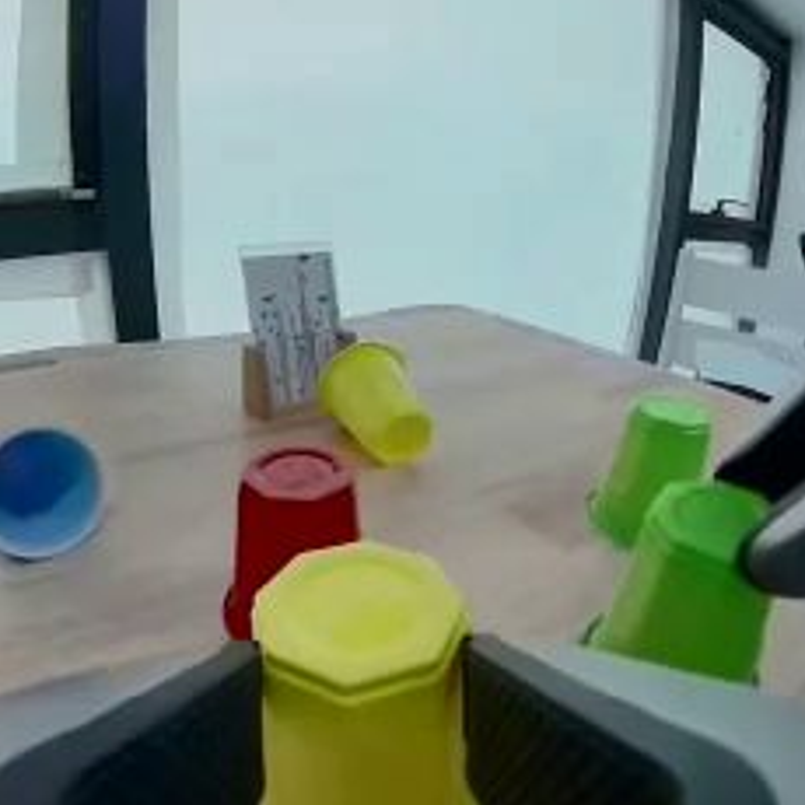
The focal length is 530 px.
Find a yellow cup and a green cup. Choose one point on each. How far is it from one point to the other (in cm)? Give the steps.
Yellow cup: at (369, 393), depth ≈ 36.7 cm
Green cup: at (670, 432), depth ≈ 26.0 cm
Gap across the image ≈ 16.1 cm
Depth gap = 36.7 − 26.0 = 10.7 cm
Distance = √(gap across the image² + depth gap²) = √(16.1² + 10.7²) = 19.3 cm
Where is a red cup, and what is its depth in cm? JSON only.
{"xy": [299, 495], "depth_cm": 19.8}
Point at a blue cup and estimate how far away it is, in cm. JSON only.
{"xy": [40, 488], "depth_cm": 27.5}
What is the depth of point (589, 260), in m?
1.513
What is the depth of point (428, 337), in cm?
67.5
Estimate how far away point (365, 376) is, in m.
0.378
